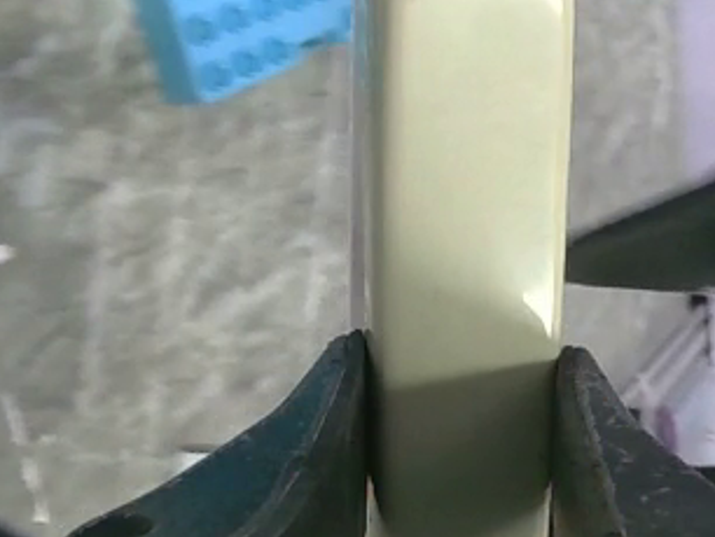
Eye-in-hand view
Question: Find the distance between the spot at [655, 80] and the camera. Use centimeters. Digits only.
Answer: 68.6

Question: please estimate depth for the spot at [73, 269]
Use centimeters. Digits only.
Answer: 31.0

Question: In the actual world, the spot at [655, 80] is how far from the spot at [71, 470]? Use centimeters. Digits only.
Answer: 53.5

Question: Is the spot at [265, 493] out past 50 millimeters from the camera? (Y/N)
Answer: Y

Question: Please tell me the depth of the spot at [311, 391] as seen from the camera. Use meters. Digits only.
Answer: 0.121

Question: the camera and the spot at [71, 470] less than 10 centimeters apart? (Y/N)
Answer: N

